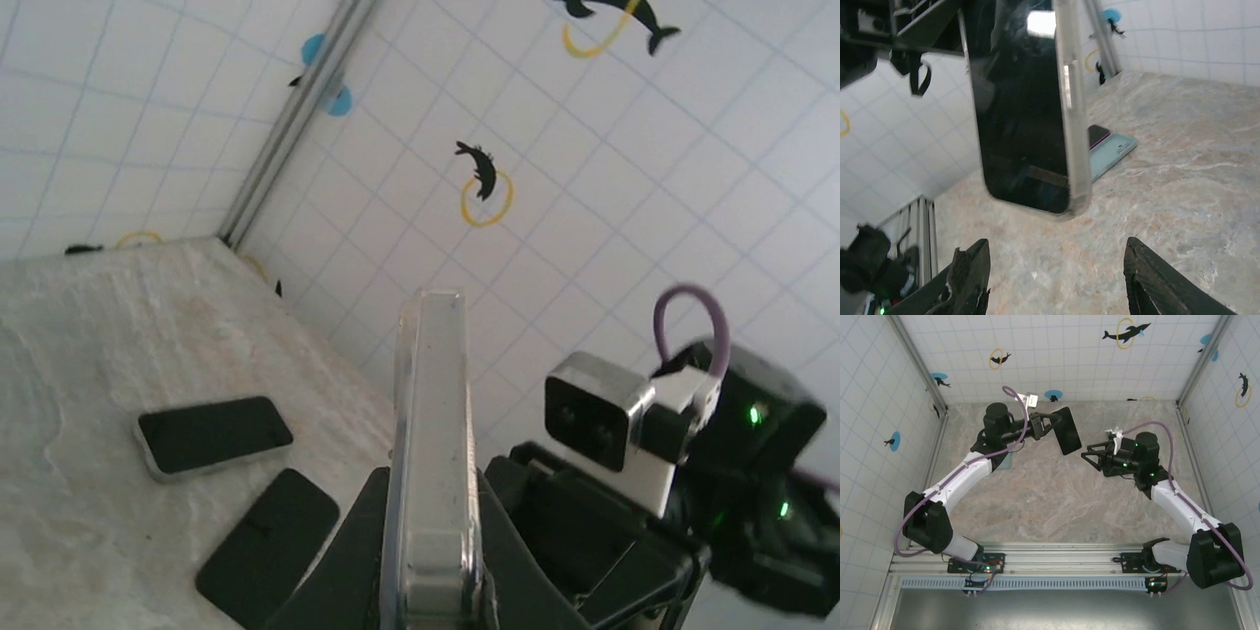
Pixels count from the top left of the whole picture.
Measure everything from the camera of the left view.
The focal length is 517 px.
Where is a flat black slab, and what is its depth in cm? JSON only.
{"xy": [270, 545], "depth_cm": 44.6}
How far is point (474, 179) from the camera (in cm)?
69.5
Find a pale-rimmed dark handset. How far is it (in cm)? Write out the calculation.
Position in the image: (214, 436)
Edges: (146, 445), (285, 422)
Size in pixels = √((285 − 146)² + (445 − 422)²) = 141 px
Actual size ≈ 14.3 cm
Depth = focal length × actual size ÷ size in pixels = 517 × 14.3 ÷ 141 = 52.4 cm
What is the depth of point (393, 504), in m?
0.070
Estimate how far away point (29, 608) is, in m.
0.325
